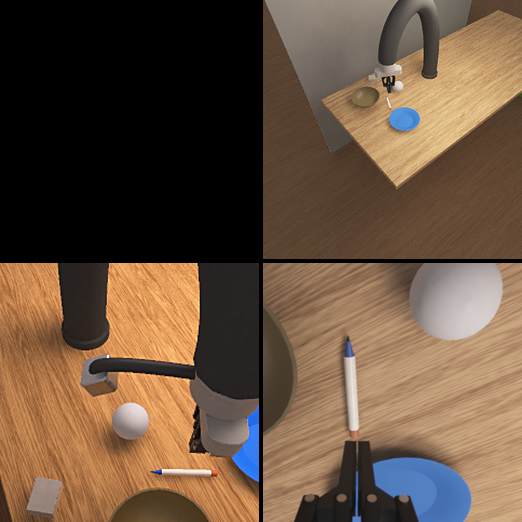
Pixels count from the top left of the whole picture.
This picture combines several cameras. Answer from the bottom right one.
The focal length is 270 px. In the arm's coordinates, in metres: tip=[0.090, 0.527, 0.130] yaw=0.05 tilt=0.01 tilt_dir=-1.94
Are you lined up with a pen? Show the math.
Pen: pixel (351, 390)
Spot straight below the gripper: (357, 392)
Error right in the picture ≈ -0.006 m
Error up in the picture ≈ 0.007 m
Picture right, in the arm's axes = (cos(yaw), sin(yaw)) = (cos(0.05), sin(0.05)) = (0.999, 0.050)
Picture up, in the arm's axes = (-sin(yaw), cos(yaw)) = (-0.050, 0.999)
Move = error right × picture right + error up × picture up = -0.006 × (0.999, 0.050) + 0.007 × (-0.050, 0.999) = (-0.006, 0.007) m
New position = tip + move = (0.090, 0.527) + (-0.006, 0.007) = (0.084, 0.534) m
Length of the move = √((-0.006)² + 0.007²) = 0.009 m
Lined up (within 0.02 m)? 0.009 < 0.02, so yes
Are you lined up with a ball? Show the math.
Ball: pixel (455, 298)
Spot straight below the gripper: (357, 392)
Error right in the picture ≈ 0.054 m
Error up in the picture ≈ 0.091 m
Picture right, in the arm's axes = (cos(yaw), sin(yaw)) = (cos(0.05), sin(0.05)) = (0.999, 0.050)
Picture up, in the arm's axes = (-sin(yaw), cos(yaw)) = (-0.050, 0.999)
Move = error right × picture right + error up × picture up = 0.054 × (0.999, 0.050) + 0.091 × (-0.050, 0.999) = (0.049, 0.094) m
New position = tip + move = (0.090, 0.527) + (0.049, 0.094) = (0.139, 0.621) m
Length of the move = √(0.049² + 0.094²) = 0.106 m
Lined up (within 0.02 m)? 0.106 ≥ 0.02, so no
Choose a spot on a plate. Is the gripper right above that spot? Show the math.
Plate: pixel (424, 488)
Spot straight below the gripper: (357, 392)
Error right in the picture ≈ 0.074 m
Error up in the picture ≈ -0.119 m
Picture right, in the arm's axes = (cos(yaw), sin(yaw)) = (cos(0.05), sin(0.05)) = (0.999, 0.050)
Picture up, in the arm's axes = (-sin(yaw), cos(yaw)) = (-0.050, 0.999)
Move = error right × picture right + error up × picture up = 0.074 × (0.999, 0.050) + (-0.119) × (-0.050, 0.999) = (0.080, -0.115) m
New position = tip + move = (0.090, 0.527) + (0.080, -0.115) = (0.170, 0.412) m
Length of the move = √(0.080² + (-0.115)²) = 0.140 m
Lined up (within 0.02 m)? 0.140 ≥ 0.02, so no
